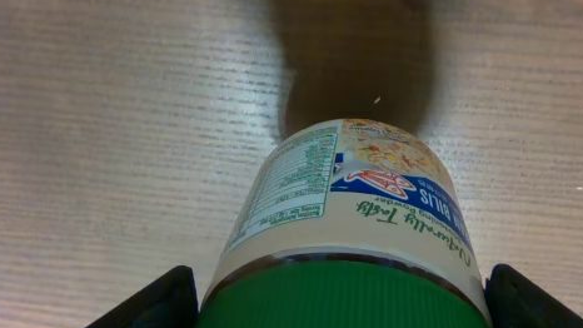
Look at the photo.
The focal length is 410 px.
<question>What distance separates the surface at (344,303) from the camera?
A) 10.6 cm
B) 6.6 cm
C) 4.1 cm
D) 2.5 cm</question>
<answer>B)</answer>
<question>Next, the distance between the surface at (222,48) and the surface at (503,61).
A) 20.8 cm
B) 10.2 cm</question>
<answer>B)</answer>
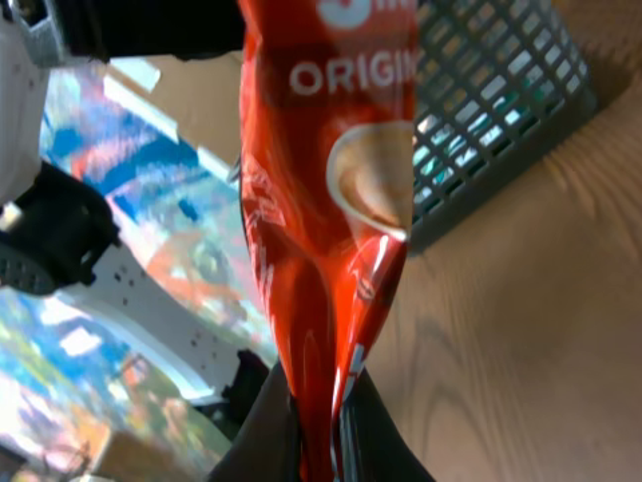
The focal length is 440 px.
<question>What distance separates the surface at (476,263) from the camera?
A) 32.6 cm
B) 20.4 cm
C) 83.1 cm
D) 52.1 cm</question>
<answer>D)</answer>
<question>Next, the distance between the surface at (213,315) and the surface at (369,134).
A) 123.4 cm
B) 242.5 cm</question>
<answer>A)</answer>
